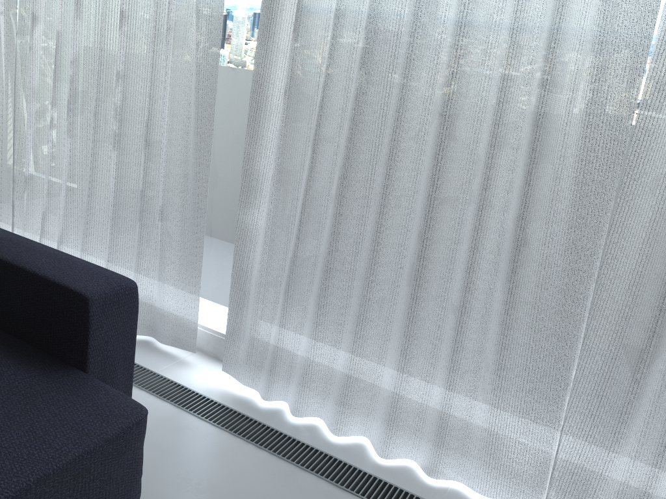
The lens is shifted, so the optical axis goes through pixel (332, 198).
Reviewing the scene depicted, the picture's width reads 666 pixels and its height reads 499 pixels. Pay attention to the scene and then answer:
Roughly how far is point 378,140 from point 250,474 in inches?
40.4

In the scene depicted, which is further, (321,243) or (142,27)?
(142,27)

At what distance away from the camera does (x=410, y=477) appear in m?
1.71

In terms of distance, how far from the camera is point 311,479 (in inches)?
64.6

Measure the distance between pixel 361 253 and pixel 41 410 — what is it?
0.93 meters

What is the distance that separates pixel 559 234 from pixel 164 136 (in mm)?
1372

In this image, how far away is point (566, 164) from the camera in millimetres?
1466

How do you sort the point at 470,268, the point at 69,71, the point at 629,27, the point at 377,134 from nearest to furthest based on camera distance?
the point at 629,27, the point at 470,268, the point at 377,134, the point at 69,71

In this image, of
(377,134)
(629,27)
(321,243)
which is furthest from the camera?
(321,243)

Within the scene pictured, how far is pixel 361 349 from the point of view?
1770mm

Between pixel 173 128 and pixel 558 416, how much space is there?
155cm

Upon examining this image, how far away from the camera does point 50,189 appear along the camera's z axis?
2.47 meters

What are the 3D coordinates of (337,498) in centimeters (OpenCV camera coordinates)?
(1, 83, 158)

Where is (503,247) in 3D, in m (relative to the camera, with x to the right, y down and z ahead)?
(0.46, 0.13, 1.56)

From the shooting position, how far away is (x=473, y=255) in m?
1.57

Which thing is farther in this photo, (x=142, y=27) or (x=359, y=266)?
(x=142, y=27)

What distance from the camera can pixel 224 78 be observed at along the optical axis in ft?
6.93

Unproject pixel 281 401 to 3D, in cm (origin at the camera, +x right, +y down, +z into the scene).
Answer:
(-18, 71, 201)

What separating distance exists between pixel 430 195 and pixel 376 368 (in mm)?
600

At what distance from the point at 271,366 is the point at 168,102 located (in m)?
1.00

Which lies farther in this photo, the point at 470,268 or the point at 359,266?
the point at 359,266

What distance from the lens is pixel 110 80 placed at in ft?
7.42

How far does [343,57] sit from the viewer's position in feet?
5.65
